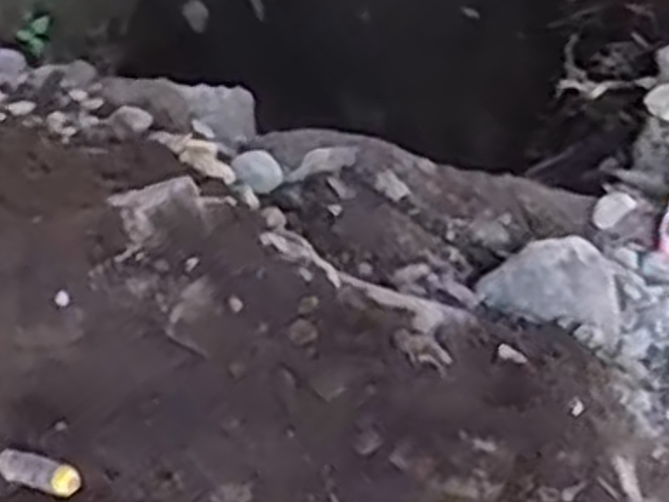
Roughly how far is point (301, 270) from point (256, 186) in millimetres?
271

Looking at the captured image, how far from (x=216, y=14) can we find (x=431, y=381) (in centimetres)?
159.1

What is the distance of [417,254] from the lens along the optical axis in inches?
59.04

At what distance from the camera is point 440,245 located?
60.29 inches

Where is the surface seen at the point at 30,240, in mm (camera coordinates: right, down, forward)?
(-364, -12, 1240)

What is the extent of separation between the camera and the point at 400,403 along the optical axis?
125.3 centimetres

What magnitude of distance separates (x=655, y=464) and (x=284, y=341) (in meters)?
0.48

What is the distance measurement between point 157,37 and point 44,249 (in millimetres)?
1300

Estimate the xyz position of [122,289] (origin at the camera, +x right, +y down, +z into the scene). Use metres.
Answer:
(-0.255, 0.046, 1.260)

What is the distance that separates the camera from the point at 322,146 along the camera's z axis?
5.222 ft

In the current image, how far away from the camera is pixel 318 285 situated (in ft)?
4.22

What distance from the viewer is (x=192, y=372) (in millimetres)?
1247

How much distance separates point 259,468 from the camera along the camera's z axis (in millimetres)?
1244

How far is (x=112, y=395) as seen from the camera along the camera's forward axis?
1242 millimetres

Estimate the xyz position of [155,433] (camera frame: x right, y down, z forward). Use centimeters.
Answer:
(-21.1, 21.5, 124.3)

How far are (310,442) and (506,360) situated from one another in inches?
9.76

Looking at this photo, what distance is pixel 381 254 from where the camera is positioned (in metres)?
1.47
